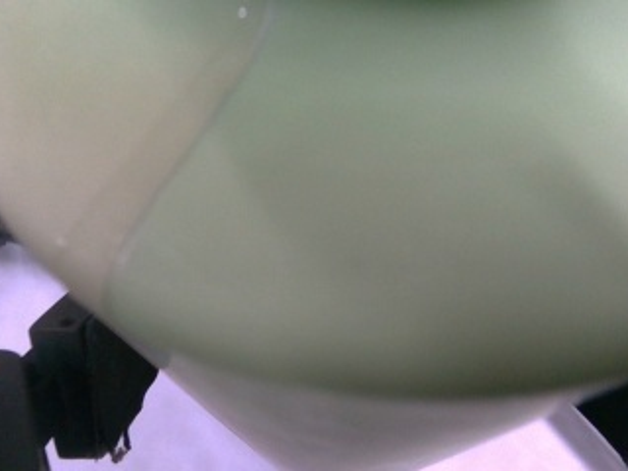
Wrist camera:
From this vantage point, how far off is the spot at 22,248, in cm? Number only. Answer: 30.0
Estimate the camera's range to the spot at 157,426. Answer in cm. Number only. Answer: 23.6
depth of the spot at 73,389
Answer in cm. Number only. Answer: 6.7
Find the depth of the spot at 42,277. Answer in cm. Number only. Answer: 28.8
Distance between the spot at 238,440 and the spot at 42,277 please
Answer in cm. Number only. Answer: 17.6
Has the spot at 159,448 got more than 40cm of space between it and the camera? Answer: no
